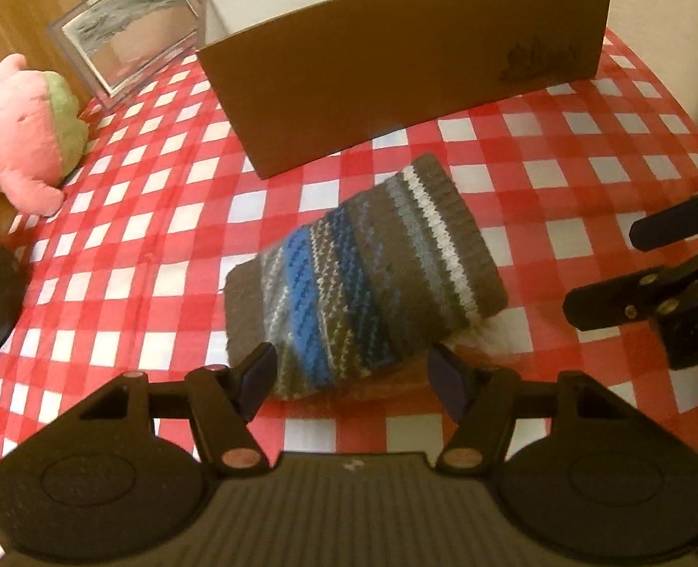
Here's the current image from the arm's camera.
[request] How much more remote from the camera is point (107, 142) than point (216, 204)? [inches] Digits only.
[reply] 4.1
[request] If I'm looking through this camera, how far away is point (149, 76)? [inches] Digits only.
[reply] 17.1
[request] How far away does point (476, 44) sit from the point where this was shot? [inches] Digits only.
[reply] 8.7
[request] Pick the farther one: point (180, 137) or point (192, 473).
[reply] point (180, 137)
